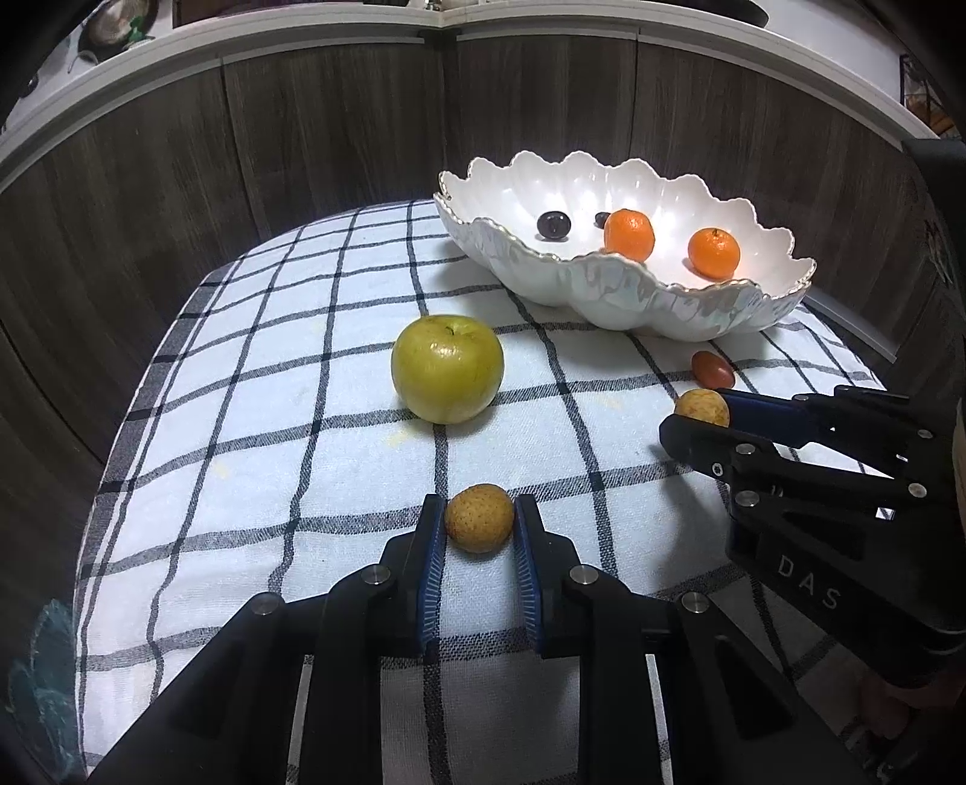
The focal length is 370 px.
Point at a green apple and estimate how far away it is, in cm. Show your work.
Location: (447, 361)
Opposite edges: (391, 369), (503, 369)
Size in the image = 503 - 391 = 112 px
Actual size ~ 4.5 cm
Depth = focal length * actual size / size in the image = 370 * 4.5 / 112 = 14.9 cm
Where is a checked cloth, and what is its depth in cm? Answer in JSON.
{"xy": [270, 459], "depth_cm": 15.2}
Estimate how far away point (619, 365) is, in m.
0.192
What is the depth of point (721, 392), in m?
0.141
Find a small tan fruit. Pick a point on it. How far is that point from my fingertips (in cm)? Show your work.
Where the fingertips would meet: at (476, 507), depth ~ 13.1 cm
Small tan fruit: at (481, 511), depth ~ 11.0 cm
Ahead = object depth - fingertip depth = 11.0 - 13.1 = -2.1 cm
Right of the fingertips ~ 0.1 cm
Down from the fingertips ~ -0.4 cm
Straight-line distance = sqrt(ahead**2 + right**2 + down**2) = sqrt((-2.1)**2 + 0.1**2 + (-0.4)**2) = 2.1 cm
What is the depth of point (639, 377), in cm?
18.5
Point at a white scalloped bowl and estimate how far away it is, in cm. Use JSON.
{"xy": [501, 197], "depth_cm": 28.8}
